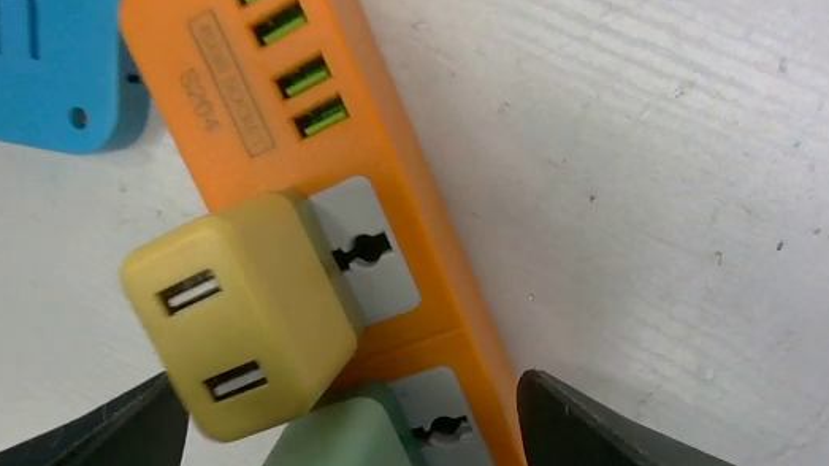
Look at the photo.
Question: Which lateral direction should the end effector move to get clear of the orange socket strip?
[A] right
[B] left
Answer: A

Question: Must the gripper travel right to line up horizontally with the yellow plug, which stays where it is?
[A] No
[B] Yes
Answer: A

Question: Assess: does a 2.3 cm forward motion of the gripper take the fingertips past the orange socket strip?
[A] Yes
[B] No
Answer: B

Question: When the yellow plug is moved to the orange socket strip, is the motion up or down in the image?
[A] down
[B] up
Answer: B

